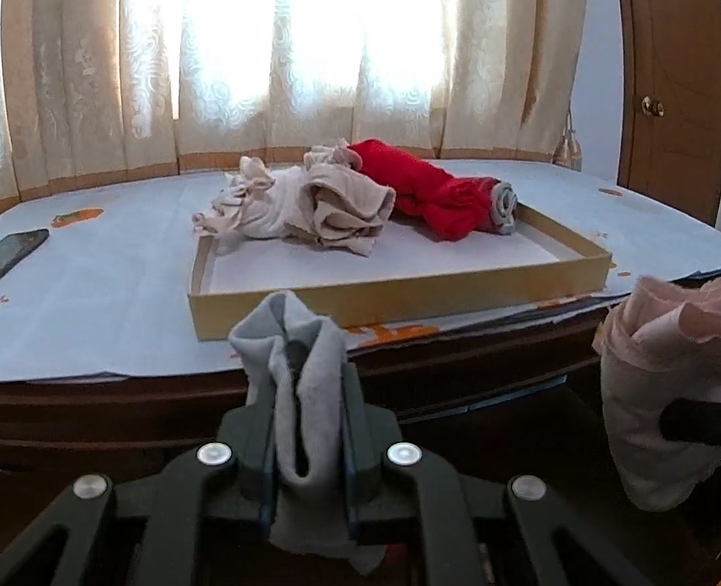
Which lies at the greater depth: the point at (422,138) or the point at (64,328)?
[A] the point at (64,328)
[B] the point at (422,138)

[B] the point at (422,138)

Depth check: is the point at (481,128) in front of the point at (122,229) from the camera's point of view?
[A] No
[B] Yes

[A] No

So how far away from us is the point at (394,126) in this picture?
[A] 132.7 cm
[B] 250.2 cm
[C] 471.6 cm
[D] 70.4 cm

[D] 70.4 cm

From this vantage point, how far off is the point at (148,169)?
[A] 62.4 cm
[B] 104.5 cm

[A] 62.4 cm

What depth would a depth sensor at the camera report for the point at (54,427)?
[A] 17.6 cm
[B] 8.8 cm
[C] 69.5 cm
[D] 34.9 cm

[A] 17.6 cm

